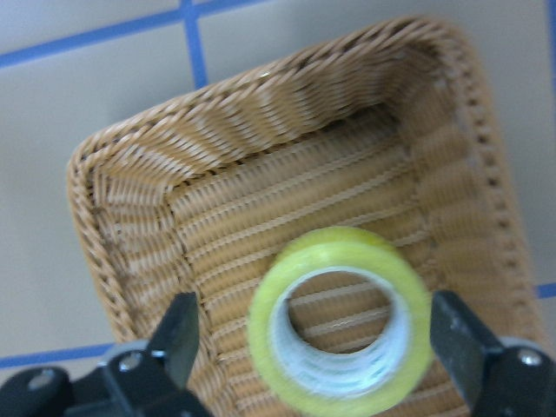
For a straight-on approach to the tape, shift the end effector 3.5 centimetres right and 8.9 centimetres down.
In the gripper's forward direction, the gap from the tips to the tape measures 7.9 centimetres.
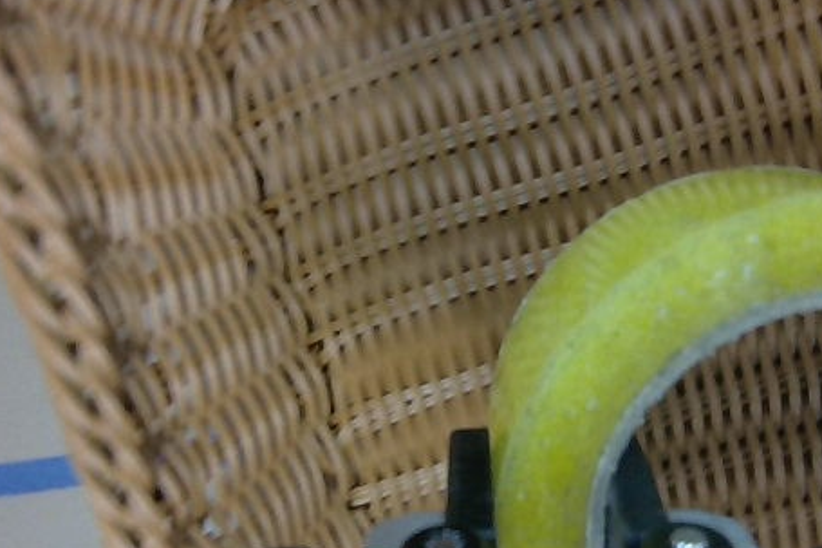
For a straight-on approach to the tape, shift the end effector 2.3 centimetres right and 4.9 centimetres up.
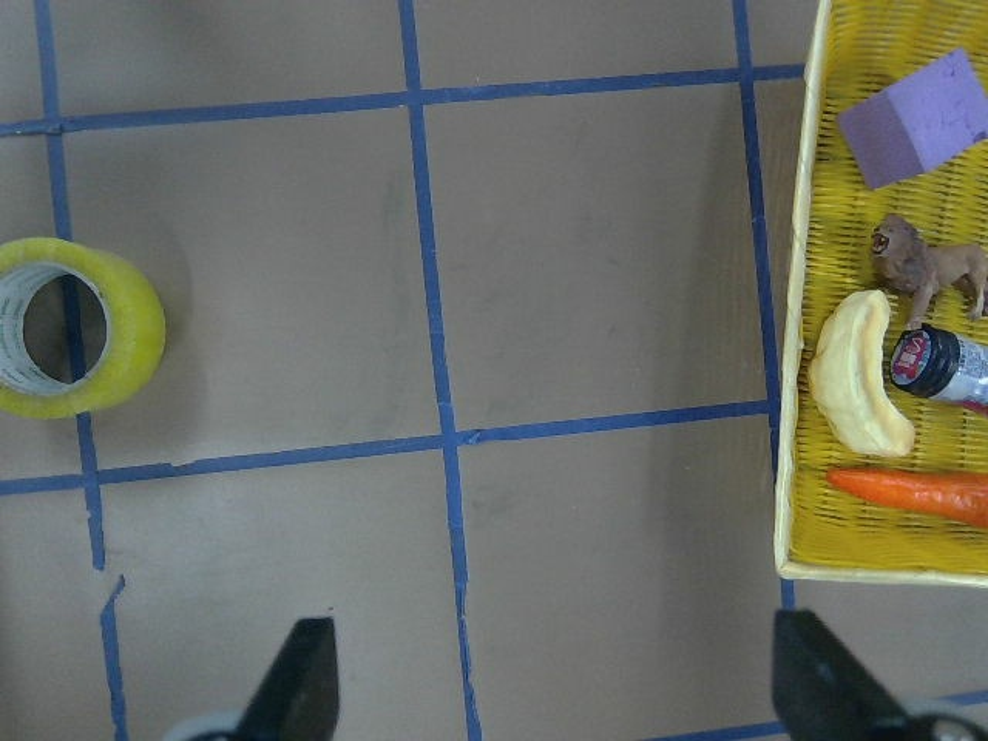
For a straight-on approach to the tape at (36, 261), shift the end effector 29.6 centimetres left and 9.7 centimetres up.
